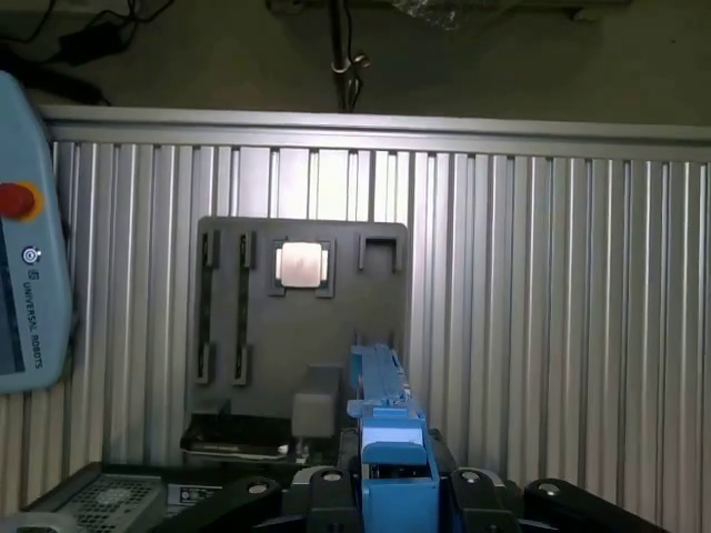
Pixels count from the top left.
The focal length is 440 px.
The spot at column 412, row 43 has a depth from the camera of 128.9 cm.
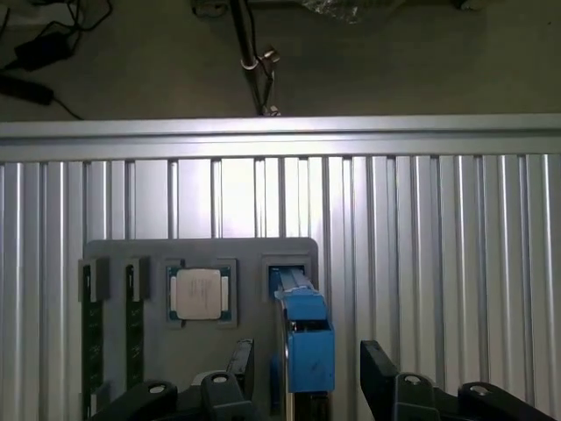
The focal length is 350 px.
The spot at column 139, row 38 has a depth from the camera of 117.5 cm.
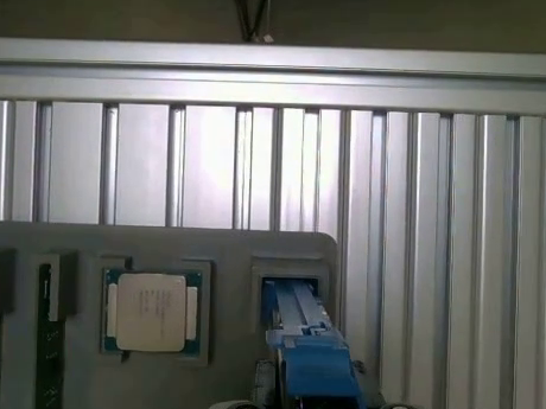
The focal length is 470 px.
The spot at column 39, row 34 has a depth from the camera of 110.6 cm.
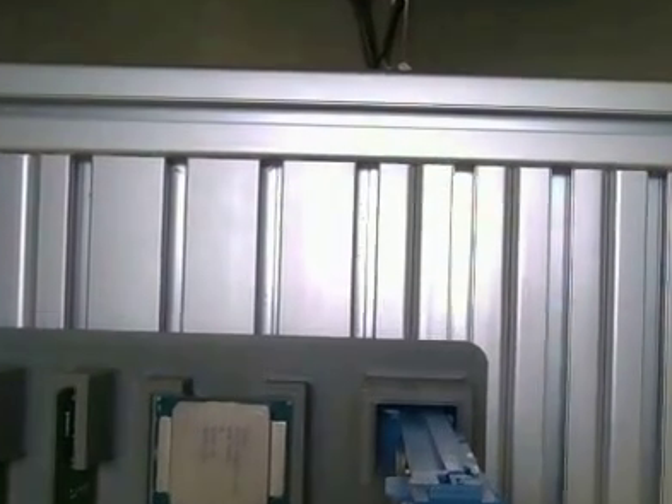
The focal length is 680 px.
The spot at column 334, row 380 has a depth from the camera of 26.3 cm.
